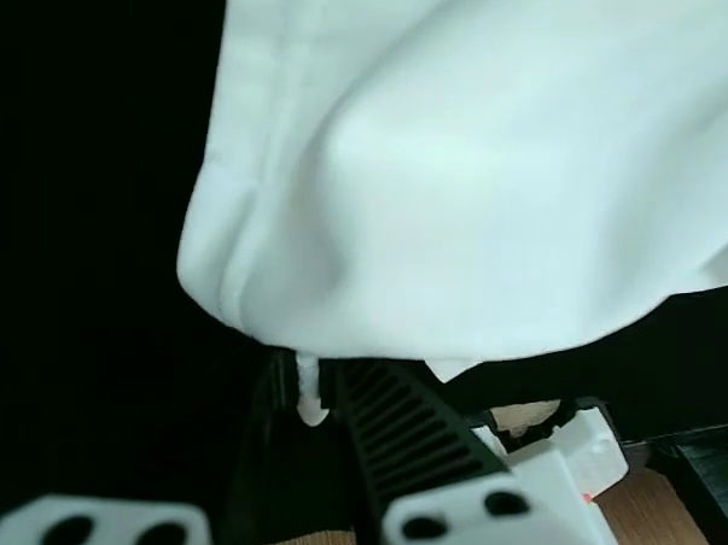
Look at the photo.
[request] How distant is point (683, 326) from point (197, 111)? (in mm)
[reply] 178
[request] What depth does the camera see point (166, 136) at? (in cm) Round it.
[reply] 14
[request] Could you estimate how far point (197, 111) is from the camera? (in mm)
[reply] 142
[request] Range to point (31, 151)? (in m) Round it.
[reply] 0.14
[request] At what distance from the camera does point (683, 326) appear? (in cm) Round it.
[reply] 20
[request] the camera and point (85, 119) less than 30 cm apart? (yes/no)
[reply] yes
